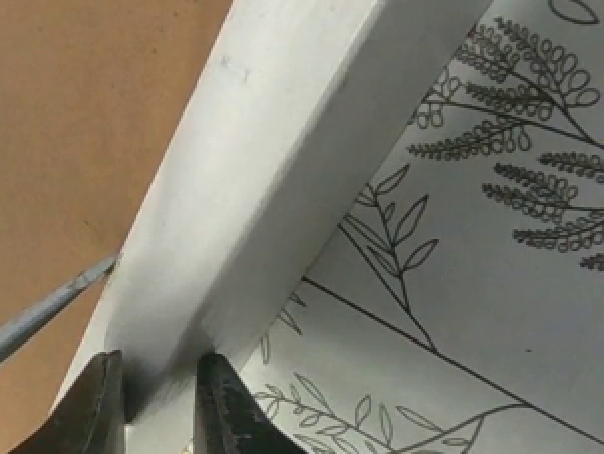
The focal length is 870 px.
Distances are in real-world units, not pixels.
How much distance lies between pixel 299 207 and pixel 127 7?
47mm

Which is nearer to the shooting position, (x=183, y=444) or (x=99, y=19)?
(x=99, y=19)

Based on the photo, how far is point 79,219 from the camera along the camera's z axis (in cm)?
16.6

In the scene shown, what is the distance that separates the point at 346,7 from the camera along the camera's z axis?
0.339 ft

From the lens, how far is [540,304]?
0.12 metres

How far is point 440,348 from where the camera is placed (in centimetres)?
13.2

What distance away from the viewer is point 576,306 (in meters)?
0.12

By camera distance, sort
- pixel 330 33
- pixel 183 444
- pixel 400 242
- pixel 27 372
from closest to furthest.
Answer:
1. pixel 330 33
2. pixel 400 242
3. pixel 183 444
4. pixel 27 372

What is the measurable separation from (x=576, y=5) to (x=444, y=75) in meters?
0.02

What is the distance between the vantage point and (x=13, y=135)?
0.17m

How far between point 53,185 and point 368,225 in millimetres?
69

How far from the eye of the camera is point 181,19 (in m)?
0.14

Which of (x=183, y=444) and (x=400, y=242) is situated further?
(x=183, y=444)

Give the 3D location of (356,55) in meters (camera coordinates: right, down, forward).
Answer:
(0.006, -0.020, 0.105)

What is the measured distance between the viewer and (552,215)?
0.12m

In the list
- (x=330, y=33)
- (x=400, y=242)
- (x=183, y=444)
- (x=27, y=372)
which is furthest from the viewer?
(x=27, y=372)

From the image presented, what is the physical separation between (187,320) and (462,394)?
0.139ft

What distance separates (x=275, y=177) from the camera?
117 millimetres

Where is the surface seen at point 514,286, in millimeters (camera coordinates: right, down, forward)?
(28, 8, 122)

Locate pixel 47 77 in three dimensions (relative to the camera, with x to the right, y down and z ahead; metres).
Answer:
(-0.049, -0.029, 0.162)

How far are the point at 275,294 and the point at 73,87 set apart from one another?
5.5cm

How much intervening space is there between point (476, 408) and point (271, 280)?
0.04 meters

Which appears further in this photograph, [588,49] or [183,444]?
[183,444]
